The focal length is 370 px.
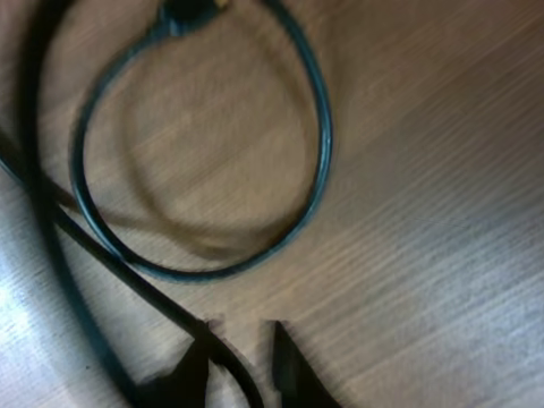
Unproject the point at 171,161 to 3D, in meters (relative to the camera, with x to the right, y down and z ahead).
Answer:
(-0.043, -0.018, 0.155)

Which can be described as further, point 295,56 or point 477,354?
point 477,354

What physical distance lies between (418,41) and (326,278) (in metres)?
0.108

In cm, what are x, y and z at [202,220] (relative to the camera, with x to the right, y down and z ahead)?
(-3.1, 0.7, 15.9)

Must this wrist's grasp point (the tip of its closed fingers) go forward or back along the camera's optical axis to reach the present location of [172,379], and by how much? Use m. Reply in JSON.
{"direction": "back", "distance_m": 0.032}

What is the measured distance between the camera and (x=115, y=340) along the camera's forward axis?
0.535ft

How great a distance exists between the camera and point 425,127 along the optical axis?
6.35 inches

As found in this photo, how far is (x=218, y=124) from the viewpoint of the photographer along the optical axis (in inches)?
6.07

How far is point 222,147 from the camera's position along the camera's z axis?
0.156 metres

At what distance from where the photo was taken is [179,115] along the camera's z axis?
15.2 centimetres

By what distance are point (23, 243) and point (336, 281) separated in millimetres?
140

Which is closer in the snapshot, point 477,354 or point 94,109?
point 94,109

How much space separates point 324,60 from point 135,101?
81mm

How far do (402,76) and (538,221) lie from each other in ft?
0.294

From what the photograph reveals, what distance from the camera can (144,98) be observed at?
15.0 cm

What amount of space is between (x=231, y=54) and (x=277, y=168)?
51 millimetres

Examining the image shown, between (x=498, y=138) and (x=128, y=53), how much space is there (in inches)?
6.33

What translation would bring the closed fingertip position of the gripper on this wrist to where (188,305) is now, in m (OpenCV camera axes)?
(-0.031, 0.011, 0.069)

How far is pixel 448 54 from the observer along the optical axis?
0.158 m

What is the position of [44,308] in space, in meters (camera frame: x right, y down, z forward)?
(-0.103, 0.048, 0.159)

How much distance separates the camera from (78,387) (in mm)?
165

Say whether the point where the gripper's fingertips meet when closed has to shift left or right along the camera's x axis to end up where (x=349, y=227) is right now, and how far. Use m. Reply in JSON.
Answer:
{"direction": "right", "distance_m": 0.041}

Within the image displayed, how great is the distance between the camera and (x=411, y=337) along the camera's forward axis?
17.4 cm

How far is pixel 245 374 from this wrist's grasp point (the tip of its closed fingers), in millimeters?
88

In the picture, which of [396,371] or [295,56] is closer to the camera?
[295,56]
